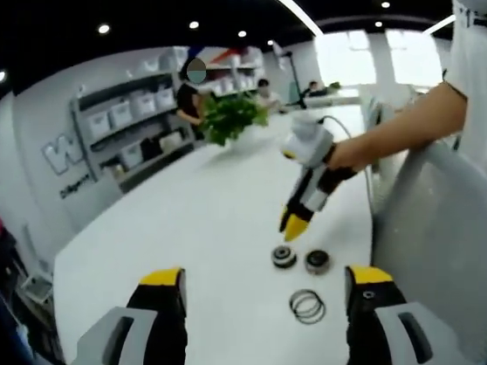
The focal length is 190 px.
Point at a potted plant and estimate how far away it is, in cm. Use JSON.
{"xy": [229, 116], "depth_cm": 81.6}
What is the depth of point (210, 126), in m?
0.852
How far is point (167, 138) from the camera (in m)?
2.295
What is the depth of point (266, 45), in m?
4.301
